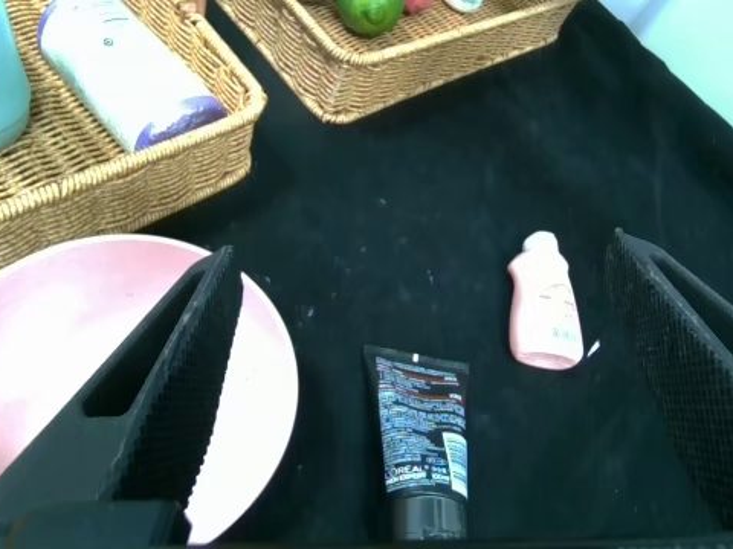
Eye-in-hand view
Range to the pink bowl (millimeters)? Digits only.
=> 232
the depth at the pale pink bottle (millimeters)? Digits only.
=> 352
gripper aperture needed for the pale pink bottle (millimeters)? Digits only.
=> 48
